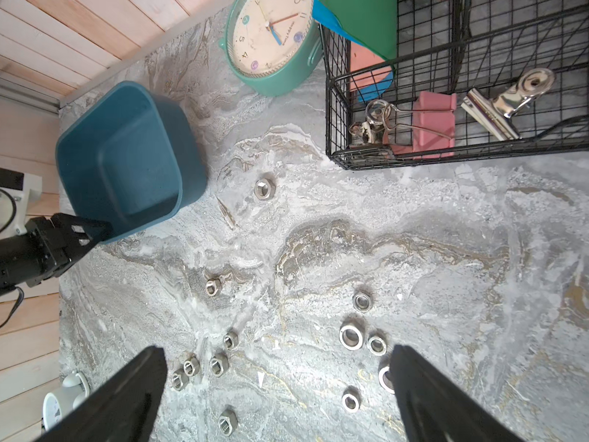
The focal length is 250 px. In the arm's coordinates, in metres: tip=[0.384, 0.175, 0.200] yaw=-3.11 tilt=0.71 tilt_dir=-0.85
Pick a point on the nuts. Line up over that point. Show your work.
Nuts: pixel (351, 336)
Spot straight below the gripper: (367, 281)
Error right in the image ≈ -0.017 m
Error up in the image ≈ -0.056 m
Image right, in the arm's axes = (cos(yaw), sin(yaw)) = (cos(-3.11), sin(-3.11)) = (-1.000, -0.032)
Image up, in the arm's axes = (-sin(yaw), cos(yaw)) = (0.032, -1.000)
Move = error right × image right + error up × image up = -0.017 × (-1.000, -0.032) + (-0.056) × (0.032, -1.000) = (0.015, 0.057) m
Target = tip + move = (0.384, 0.175) + (0.015, 0.057) = (0.399, 0.232) m
Length of the move = √(0.015² + 0.057²) = 0.059 m
Lined up to begin with (within 0.02 m)? 0.059 ≥ 0.02, so no
